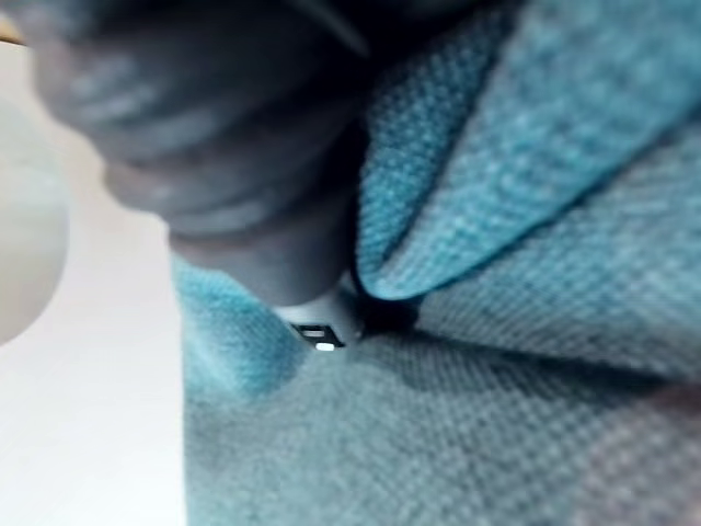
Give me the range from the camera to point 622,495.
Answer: Somewhere near 1.9 inches.
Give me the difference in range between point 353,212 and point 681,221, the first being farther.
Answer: It's 1.0 inches farther away.
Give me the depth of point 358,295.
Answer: About 3.4 inches.
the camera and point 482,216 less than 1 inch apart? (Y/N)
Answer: N.
